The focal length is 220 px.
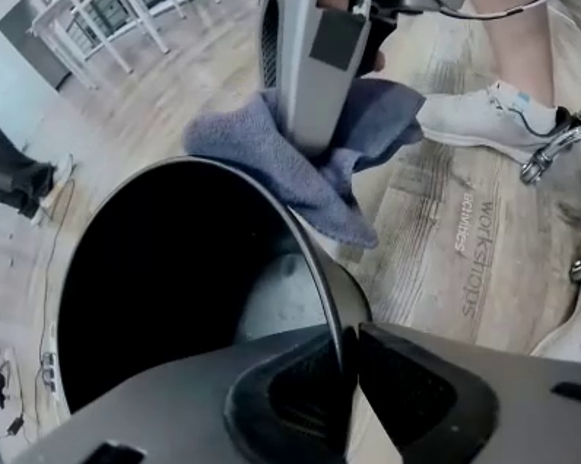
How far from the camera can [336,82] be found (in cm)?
8.4

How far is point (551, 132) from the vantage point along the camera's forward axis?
17.0 cm

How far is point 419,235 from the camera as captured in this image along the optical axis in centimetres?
29.8

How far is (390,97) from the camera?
0.117 meters

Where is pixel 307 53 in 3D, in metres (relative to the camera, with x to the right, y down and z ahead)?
(0.003, -0.070, 0.073)

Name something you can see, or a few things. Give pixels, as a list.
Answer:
- cloth (301, 158)

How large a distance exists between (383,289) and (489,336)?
17.5 cm

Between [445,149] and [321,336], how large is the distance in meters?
0.409

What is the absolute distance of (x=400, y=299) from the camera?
28.2 cm

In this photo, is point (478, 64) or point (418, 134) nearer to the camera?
point (418, 134)

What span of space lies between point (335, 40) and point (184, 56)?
4.047 ft

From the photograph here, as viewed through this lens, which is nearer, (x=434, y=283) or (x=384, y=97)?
(x=384, y=97)

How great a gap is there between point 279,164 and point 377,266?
0.262m

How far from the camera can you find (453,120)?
0.288m

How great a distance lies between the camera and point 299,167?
99 millimetres

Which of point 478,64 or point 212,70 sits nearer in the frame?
point 478,64

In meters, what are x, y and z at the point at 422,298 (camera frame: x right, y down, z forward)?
(0.182, 0.100, 0.270)

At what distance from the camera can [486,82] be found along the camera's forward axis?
32.7 cm
